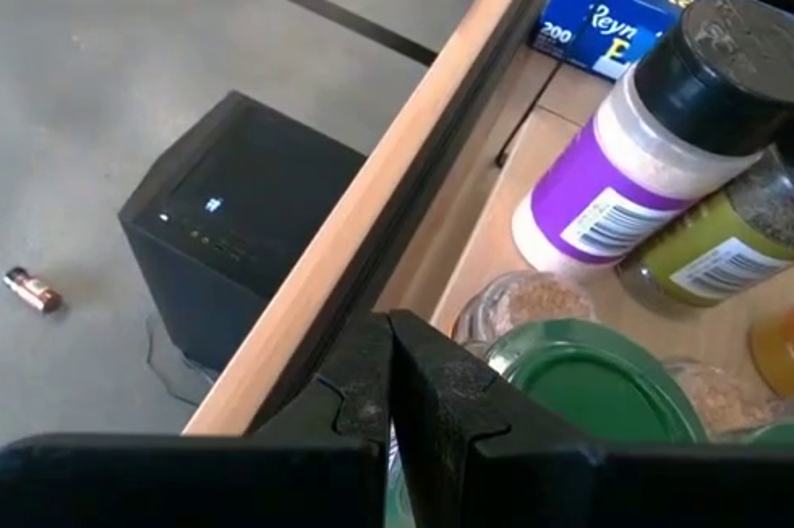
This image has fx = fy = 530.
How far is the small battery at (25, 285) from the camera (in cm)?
95.4
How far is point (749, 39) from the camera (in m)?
0.14
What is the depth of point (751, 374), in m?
0.21
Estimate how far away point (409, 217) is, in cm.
24.9
